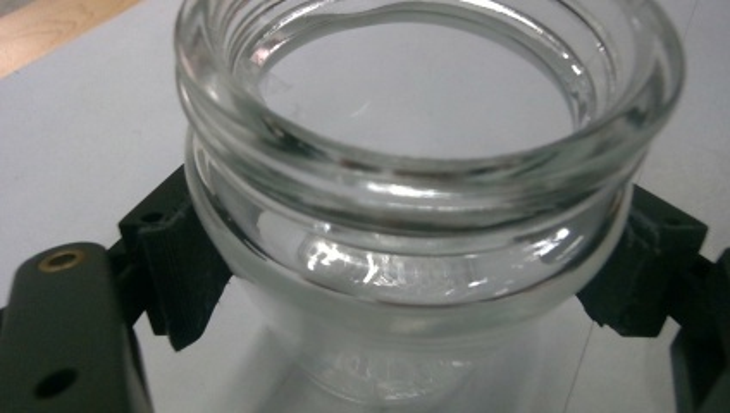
Q: What's the depth to the surface at (x=252, y=360)?
A: 12.6 cm
Q: Say whether the surface at (x=324, y=398) sits closer to the lens than the surface at (x=708, y=197) does.
A: yep
Q: Nearer to camera: the surface at (x=667, y=305), or the surface at (x=92, y=198)?
A: the surface at (x=667, y=305)
Q: what's the real distance the surface at (x=667, y=305) to the surface at (x=620, y=362)
A: 6.7 cm
